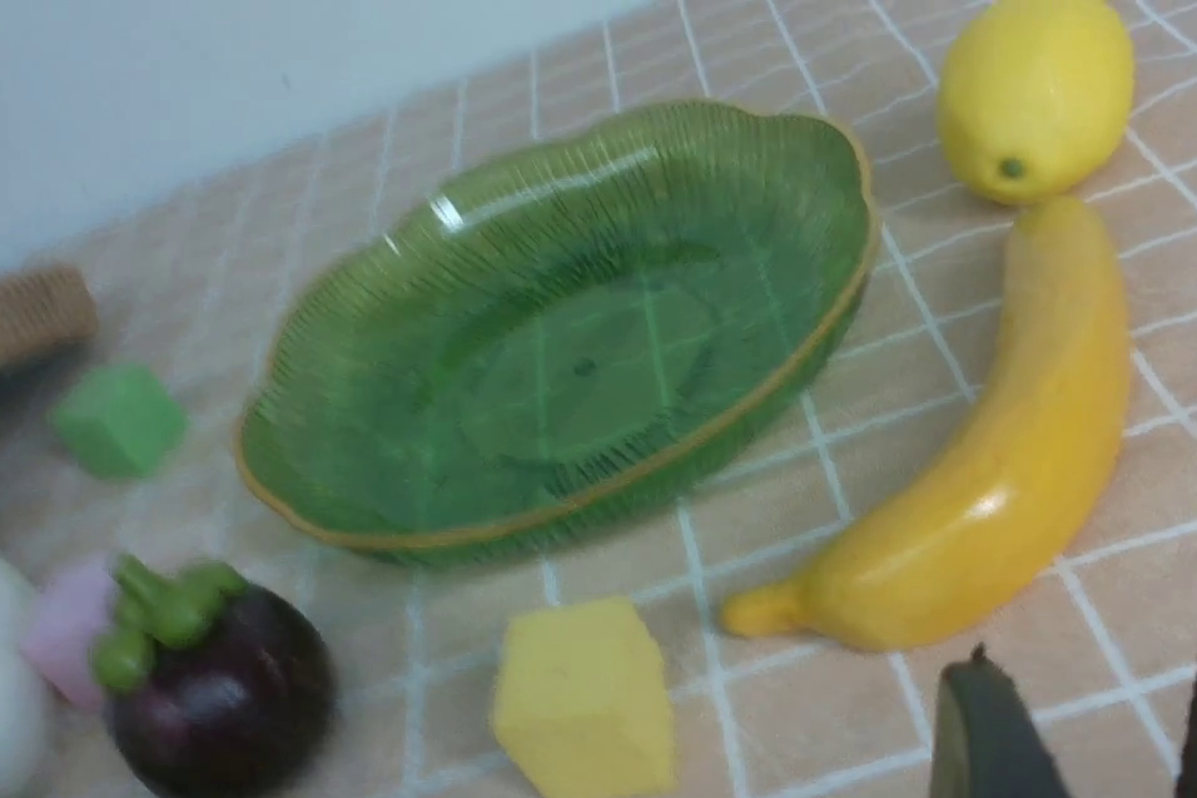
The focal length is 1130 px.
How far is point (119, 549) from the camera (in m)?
0.477
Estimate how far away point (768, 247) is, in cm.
44.3
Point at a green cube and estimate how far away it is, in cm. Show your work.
Pixel: (115, 417)
Opposite edges: (79, 464), (160, 382)
Size in pixels = sqrt((160 - 79)^2 + (464 - 382)^2) = 115 px
True size ≈ 5.5 cm
Distance = focal length * true size / size in pixels = 1130 * 5.5 / 115 = 54.0 cm
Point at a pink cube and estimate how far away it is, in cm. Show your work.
Pixel: (71, 621)
Opposite edges: (60, 693), (74, 564)
Size in pixels = sqrt((74 - 60)^2 + (693 - 564)^2) = 130 px
True size ≈ 4.5 cm
Distance = focal length * true size / size in pixels = 1130 * 4.5 / 130 = 39.1 cm
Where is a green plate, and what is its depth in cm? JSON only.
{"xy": [545, 355], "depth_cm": 45.7}
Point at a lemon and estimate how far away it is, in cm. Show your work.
Pixel: (1034, 85)
Opposite edges: (938, 102), (1131, 102)
Size in pixels = 1131 - 938 = 193 px
True size ≈ 6.2 cm
Distance = focal length * true size / size in pixels = 1130 * 6.2 / 193 = 36.3 cm
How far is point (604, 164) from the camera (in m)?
0.488
